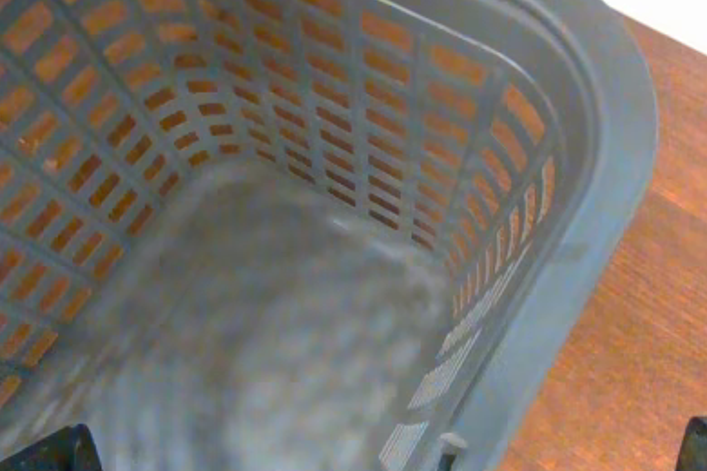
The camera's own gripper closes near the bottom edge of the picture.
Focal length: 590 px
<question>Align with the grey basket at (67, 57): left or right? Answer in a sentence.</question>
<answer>The grey basket at (67, 57) lies to the gripper's left.</answer>
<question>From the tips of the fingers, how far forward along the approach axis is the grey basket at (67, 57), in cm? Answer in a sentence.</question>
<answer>For the fingertips to be even with the grey basket at (67, 57), the arm must advance 27.8 cm.</answer>
